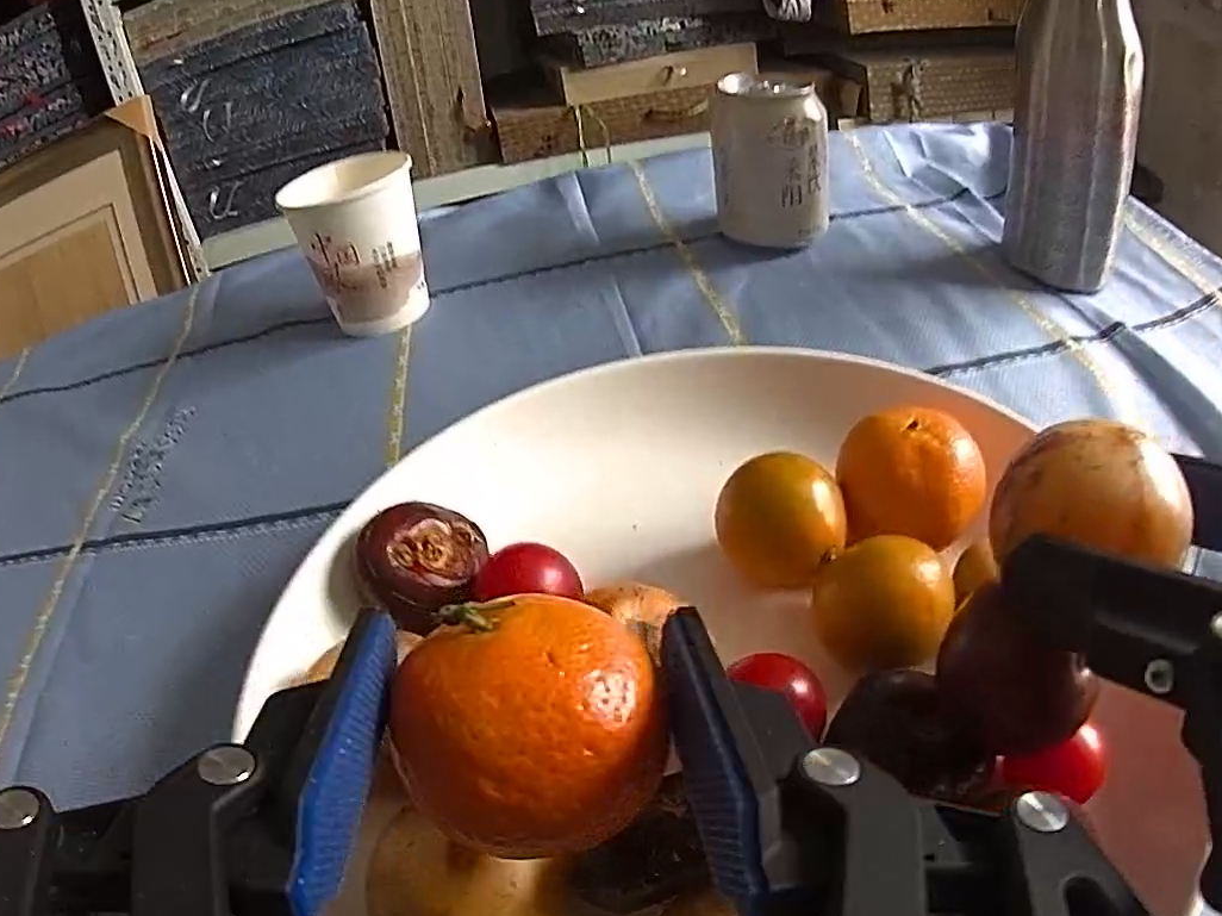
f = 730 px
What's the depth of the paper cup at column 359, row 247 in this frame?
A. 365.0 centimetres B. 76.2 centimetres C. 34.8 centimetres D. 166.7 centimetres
C
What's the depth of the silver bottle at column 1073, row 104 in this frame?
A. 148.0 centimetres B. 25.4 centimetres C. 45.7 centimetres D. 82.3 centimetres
B
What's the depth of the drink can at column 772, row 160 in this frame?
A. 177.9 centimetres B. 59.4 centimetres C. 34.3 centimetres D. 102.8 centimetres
C
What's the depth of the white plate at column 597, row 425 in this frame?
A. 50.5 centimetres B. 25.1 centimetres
B
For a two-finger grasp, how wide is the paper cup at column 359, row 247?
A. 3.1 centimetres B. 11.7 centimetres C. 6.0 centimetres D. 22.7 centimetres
C
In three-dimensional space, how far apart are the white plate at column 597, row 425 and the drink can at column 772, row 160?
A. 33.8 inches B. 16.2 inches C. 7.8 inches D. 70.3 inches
C
